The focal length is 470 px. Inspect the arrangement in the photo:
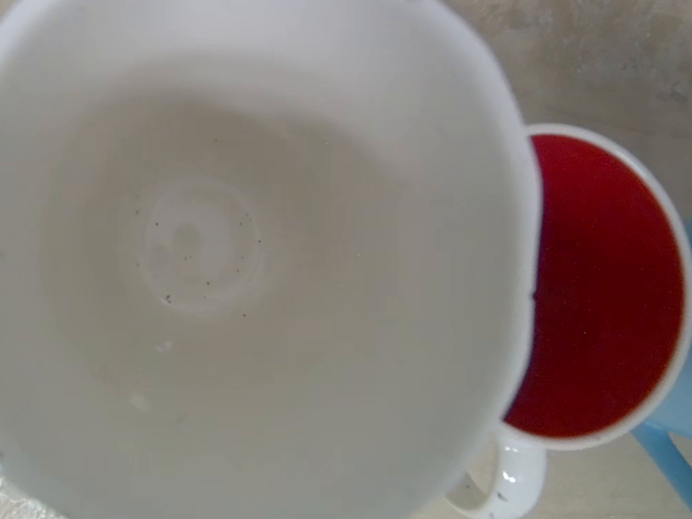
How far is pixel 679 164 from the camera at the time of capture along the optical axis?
11.26 inches

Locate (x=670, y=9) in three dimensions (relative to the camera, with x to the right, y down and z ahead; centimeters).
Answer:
(15.6, -12.0, 29.1)

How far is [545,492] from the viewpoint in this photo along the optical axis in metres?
0.247

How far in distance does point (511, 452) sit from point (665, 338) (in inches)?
2.11

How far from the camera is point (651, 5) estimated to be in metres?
0.287

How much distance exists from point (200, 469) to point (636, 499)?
24.8cm

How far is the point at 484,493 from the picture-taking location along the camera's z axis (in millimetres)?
170

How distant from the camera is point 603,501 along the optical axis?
10.14 inches

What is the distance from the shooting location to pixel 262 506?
7.2 centimetres

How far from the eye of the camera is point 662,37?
0.945 ft

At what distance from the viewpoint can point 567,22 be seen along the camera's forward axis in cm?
26.9

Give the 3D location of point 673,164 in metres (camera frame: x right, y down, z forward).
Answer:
(0.152, -0.045, 0.285)

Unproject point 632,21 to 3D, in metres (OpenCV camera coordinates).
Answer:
(0.136, -0.113, 0.282)

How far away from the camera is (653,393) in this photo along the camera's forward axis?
0.162 metres
